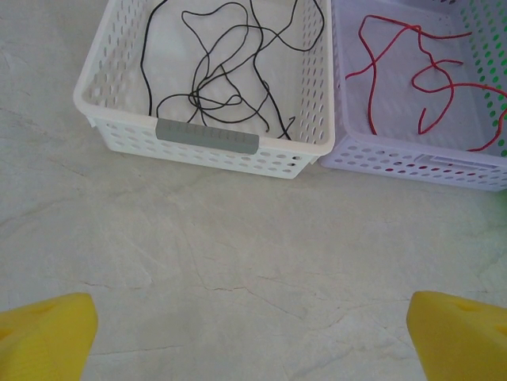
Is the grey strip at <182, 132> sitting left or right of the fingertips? Looks like left.
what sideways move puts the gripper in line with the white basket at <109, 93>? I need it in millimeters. 131 millimeters left or so.
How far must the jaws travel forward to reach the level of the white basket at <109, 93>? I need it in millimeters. The white basket at <109, 93> is 233 millimeters ahead.
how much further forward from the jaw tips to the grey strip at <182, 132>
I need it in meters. 0.164 meters.
